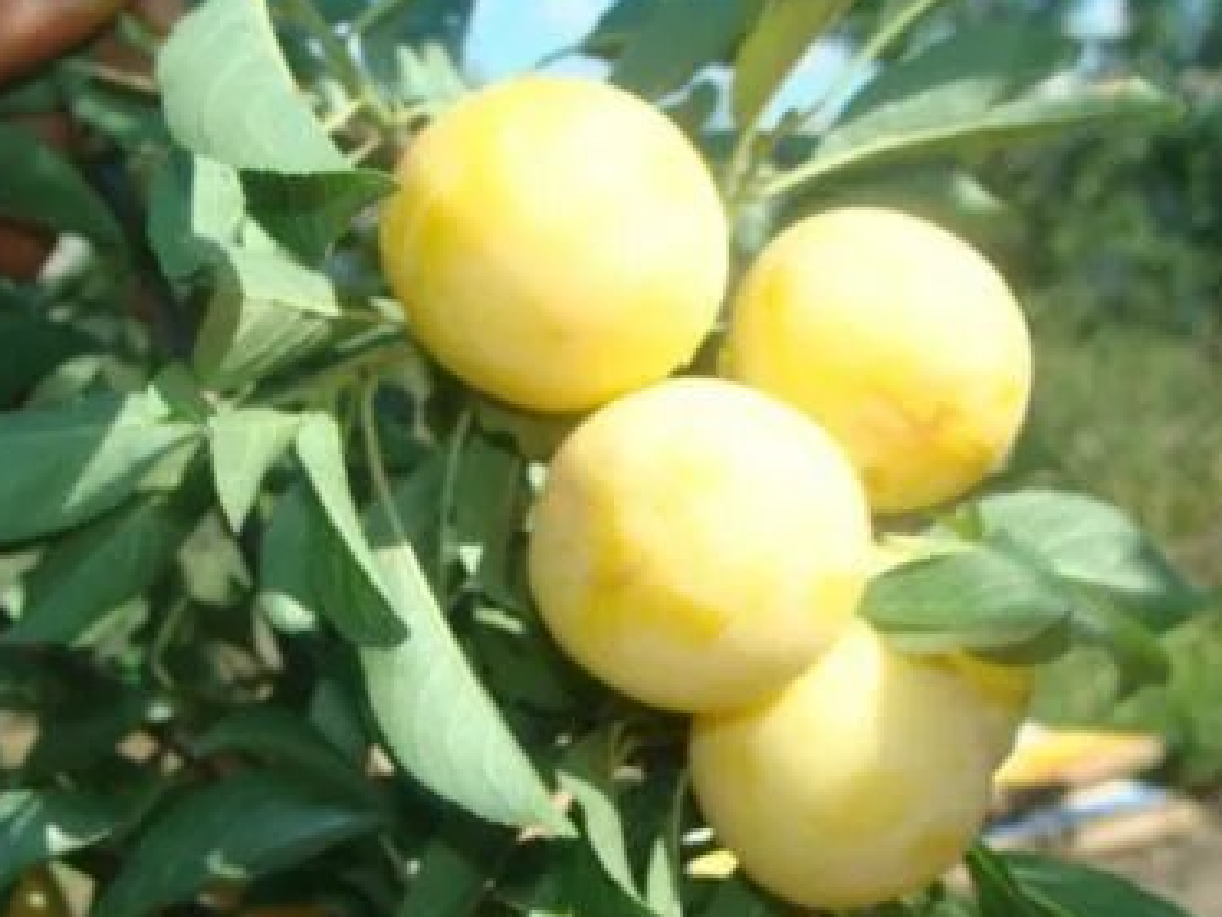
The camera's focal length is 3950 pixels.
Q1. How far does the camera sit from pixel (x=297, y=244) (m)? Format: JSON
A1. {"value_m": 0.449}

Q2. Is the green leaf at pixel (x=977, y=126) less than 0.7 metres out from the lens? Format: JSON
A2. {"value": true}

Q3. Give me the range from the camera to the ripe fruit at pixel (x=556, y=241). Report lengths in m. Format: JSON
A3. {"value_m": 0.445}

